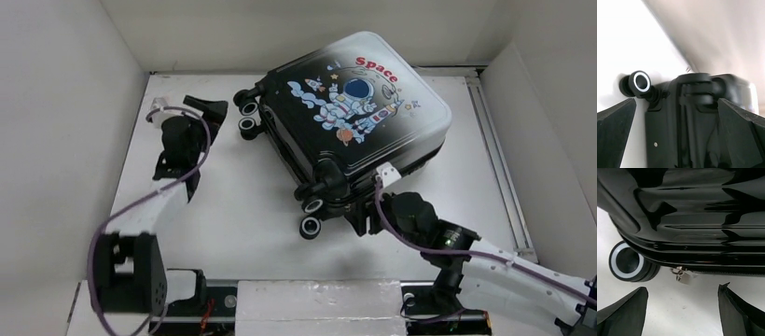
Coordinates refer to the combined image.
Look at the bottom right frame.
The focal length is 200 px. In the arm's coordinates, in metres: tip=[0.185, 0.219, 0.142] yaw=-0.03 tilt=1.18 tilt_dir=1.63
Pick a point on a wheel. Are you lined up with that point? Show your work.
Wheel: at (628, 263)
Spot straight below the gripper: (706, 304)
Offset right in the image ≈ -0.096 m
Offset up in the image ≈ 0.054 m
Image right, in the arm's axes = (cos(yaw), sin(yaw)) = (cos(-0.03), sin(-0.03)) = (1.000, -0.030)
Image up, in the arm's axes = (-sin(yaw), cos(yaw)) = (0.030, 1.000)
Move = offset right × image right + offset up × image up = -0.096 × (1.000, -0.030) + 0.054 × (0.030, 1.000) = (-0.094, 0.057) m
Goal = tip + move = (0.185, 0.219) + (-0.094, 0.057) = (0.091, 0.276) m
Distance to move = √((-0.094)² + 0.057²) = 0.110 m
Lined up (within 0.02 m)? 0.110 ≥ 0.02, so no
